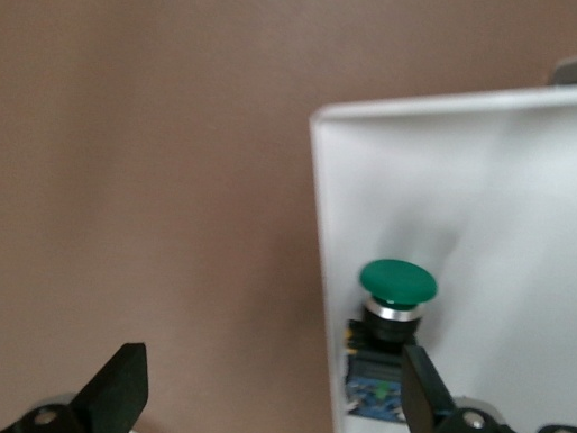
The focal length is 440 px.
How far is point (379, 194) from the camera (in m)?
0.216
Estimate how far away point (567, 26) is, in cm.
26.3
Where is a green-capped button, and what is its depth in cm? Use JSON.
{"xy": [395, 281], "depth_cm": 20.4}
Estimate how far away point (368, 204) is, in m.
0.219
